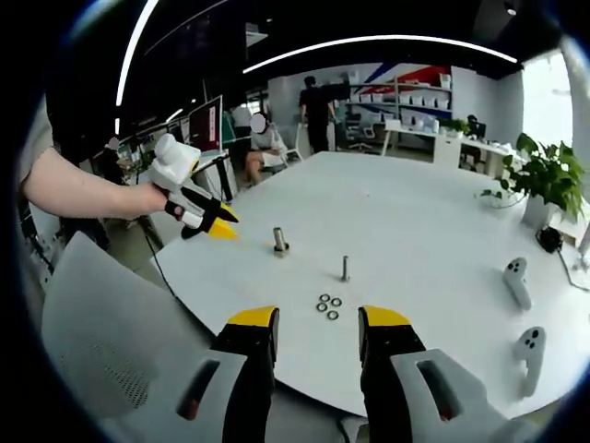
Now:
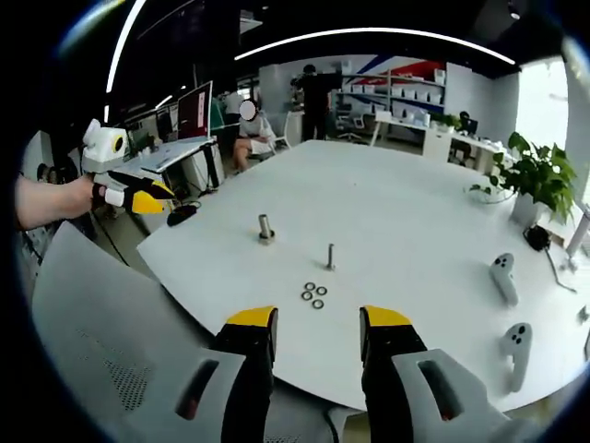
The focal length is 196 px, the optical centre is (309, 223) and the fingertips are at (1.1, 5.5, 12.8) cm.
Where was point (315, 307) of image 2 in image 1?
[330, 319]
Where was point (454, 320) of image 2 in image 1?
[465, 327]
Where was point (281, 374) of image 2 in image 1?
[292, 382]
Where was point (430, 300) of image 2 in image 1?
[441, 308]
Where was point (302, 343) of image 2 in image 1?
[315, 354]
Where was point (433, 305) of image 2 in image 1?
[444, 313]
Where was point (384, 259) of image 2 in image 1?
[397, 269]
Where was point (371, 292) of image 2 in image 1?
[385, 301]
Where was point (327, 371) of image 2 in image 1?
[338, 380]
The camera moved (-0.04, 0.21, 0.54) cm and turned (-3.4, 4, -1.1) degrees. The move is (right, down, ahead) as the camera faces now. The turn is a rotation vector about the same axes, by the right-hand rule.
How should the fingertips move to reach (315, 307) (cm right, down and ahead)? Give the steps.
Match in image 1: (330, 319)
Lens distortion: small
Without the rotation = (330, 319) rotated by (3.4, -4, 1.1) degrees = (314, 305)
Disparity in y = 305 - 307 = -2 px, too small to triangulate
Estimated depth: about 28.2 cm
Right of the camera: about 0.8 cm
Down from the camera: about 13.0 cm
Offset = (right, down, depth) - fingertips = (0.8, 13.0, 28.2) - (1.1, 5.5, 12.8) = (-0.3, 7.5, 15.4) cm
Between the fingers? no
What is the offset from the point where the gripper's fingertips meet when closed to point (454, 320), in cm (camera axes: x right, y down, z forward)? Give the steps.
Match in image 1: (465, 327)
Lens distortion: too large to triangulate
Estimated depth: about 22.6 cm
Right of the camera: about 23.9 cm
Down from the camera: about 16.0 cm
Offset = (right, down, depth) - fingertips = (23.9, 16.0, 22.6) - (1.1, 5.5, 12.8) = (22.8, 10.5, 9.8) cm
Between the fingers? no
